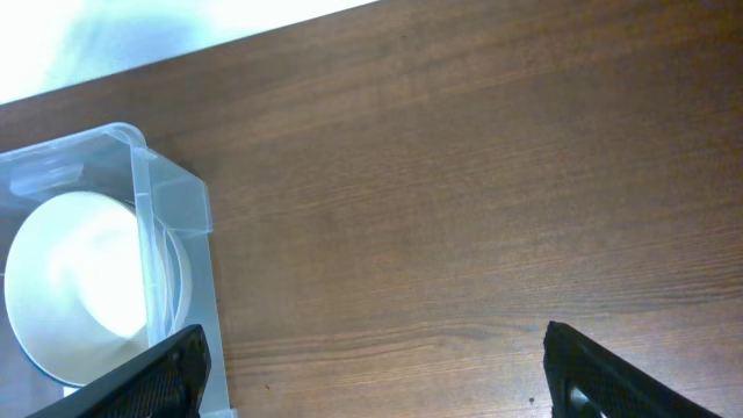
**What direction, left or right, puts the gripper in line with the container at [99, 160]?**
Left.

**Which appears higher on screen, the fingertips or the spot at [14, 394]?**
The fingertips.

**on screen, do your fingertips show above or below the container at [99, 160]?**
Below.

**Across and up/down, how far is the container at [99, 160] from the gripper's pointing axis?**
28.1 centimetres to the left and 4.5 centimetres down.

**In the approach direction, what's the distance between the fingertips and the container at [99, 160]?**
29.8 centimetres.

